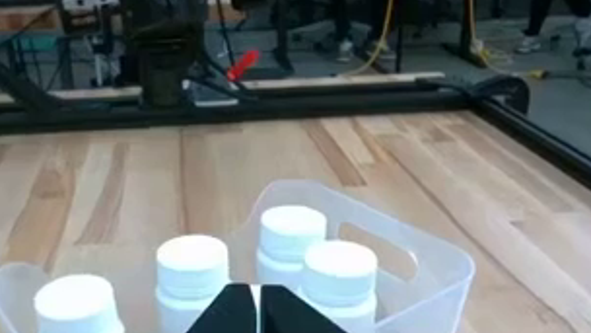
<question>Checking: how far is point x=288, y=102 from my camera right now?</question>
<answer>0.79m.</answer>
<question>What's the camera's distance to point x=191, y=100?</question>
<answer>0.76m.</answer>
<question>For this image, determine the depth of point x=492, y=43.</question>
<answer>4.70m.</answer>
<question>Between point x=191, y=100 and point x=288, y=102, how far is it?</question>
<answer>0.12m.</answer>
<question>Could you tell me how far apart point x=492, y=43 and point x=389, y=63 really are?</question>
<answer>0.99m.</answer>
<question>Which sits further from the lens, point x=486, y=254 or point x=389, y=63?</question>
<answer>Point x=389, y=63.</answer>
